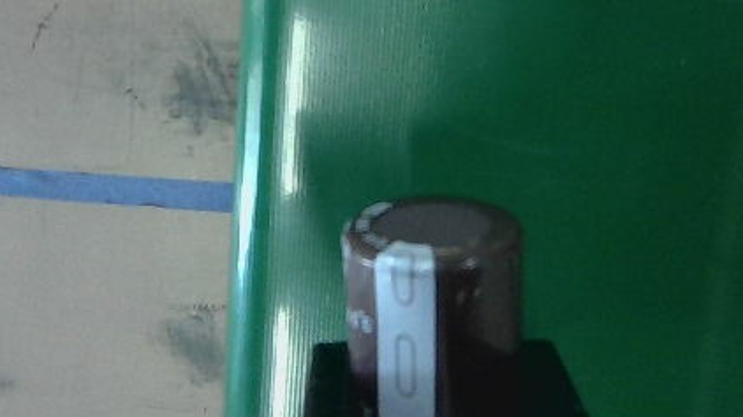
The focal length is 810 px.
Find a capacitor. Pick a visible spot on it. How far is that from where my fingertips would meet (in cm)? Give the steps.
Where the fingertips would meet: at (430, 393), depth ≈ 16.0 cm
Capacitor: at (430, 264), depth ≈ 13.2 cm
Ahead = object depth − fingertip depth = 13.2 − 16.0 = -2.8 cm
Right of the fingertips ≈ -0.2 cm
Down from the fingertips ≈ -3.1 cm
Total distance = √(ahead² + right² + down²) = √((-2.8)² + (-0.2)² + (-3.1)²) = 4.2 cm
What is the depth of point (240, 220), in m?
0.194
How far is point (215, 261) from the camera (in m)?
0.269
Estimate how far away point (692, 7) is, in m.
0.174
